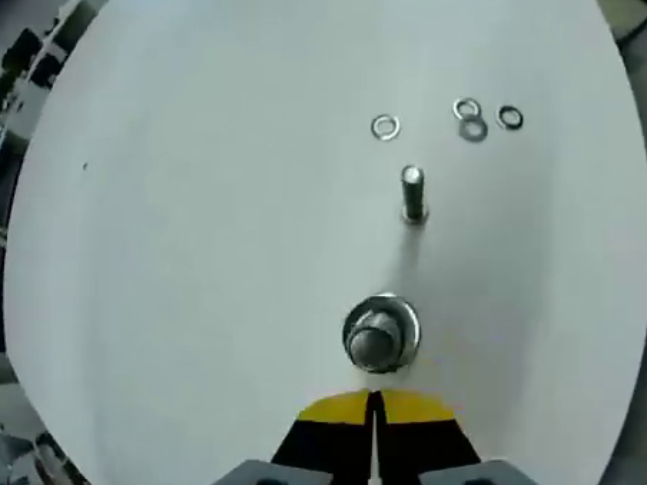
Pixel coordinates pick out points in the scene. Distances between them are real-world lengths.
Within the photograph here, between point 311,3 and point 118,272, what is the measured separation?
13.21 inches

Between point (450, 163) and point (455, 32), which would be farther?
point (455, 32)

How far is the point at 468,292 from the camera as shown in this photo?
0.162 meters

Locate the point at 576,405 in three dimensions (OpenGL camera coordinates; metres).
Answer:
(0.160, -0.107, -0.124)

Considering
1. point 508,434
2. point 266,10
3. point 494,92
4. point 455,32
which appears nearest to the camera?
point 508,434

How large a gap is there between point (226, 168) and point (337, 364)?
16.3 centimetres

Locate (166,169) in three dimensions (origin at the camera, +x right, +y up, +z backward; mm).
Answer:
(-143, 66, -243)

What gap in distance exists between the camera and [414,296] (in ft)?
0.555

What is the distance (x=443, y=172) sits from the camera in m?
0.182

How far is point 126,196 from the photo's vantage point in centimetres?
25.1

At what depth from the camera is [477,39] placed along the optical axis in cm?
20.2

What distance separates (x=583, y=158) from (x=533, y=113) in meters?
0.052

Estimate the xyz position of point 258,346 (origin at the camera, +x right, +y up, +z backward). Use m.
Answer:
(-0.043, -0.066, -0.185)

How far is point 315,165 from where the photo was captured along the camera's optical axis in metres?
0.205

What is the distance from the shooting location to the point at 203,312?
0.200 metres

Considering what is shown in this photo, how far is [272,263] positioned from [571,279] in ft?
0.647

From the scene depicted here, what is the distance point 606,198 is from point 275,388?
10.63 inches

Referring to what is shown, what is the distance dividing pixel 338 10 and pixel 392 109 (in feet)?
0.509

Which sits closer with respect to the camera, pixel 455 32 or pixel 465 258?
pixel 465 258

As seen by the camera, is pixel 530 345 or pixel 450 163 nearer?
pixel 530 345

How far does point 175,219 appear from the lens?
22.5 cm

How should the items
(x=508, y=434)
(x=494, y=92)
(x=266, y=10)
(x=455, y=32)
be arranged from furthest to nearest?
(x=266, y=10)
(x=455, y=32)
(x=494, y=92)
(x=508, y=434)

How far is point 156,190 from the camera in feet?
0.786
